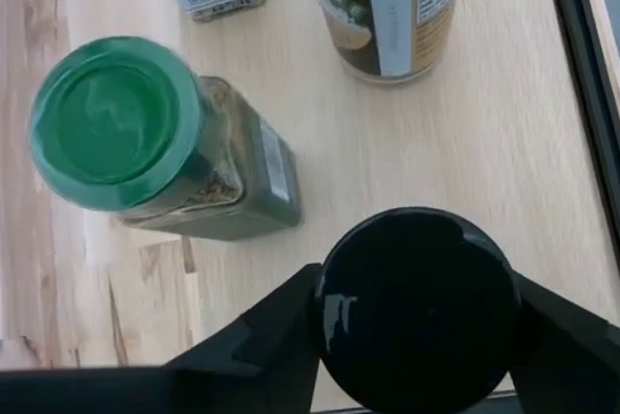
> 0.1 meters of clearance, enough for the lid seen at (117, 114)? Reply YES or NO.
YES.
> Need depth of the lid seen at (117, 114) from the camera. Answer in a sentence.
The camera's distance to the lid seen at (117, 114) comes out to 0.099 meters.
